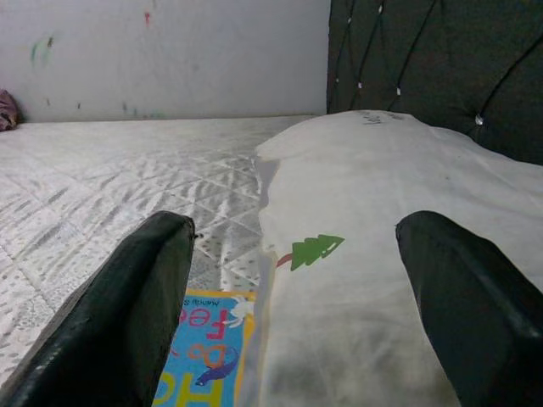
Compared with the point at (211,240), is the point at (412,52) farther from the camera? Yes
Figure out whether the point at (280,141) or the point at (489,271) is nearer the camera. The point at (489,271), it seems.
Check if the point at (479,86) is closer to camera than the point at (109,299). No
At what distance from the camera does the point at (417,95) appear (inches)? Depth: 26 in.
